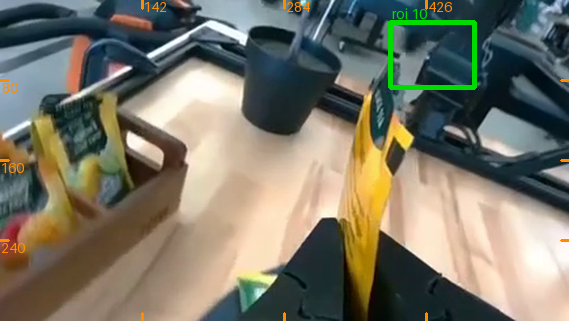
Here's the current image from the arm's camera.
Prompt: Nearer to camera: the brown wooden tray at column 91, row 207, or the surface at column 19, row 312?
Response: the surface at column 19, row 312

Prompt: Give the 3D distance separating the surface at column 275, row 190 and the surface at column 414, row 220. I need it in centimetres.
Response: 16.3 centimetres

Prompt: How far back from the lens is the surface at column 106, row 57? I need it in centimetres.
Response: 49.9 centimetres

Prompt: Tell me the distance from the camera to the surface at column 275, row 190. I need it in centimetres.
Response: 43.4 centimetres

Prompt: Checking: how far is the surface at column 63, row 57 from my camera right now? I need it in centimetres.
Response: 215.0 centimetres

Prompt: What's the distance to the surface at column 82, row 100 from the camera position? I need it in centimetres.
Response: 31.1 centimetres

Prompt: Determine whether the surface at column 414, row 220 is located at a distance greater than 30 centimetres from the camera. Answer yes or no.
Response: yes

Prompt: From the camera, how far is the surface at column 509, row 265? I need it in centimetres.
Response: 45.3 centimetres

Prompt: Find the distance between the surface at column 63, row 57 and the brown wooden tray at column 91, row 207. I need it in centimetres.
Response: 216.3 centimetres

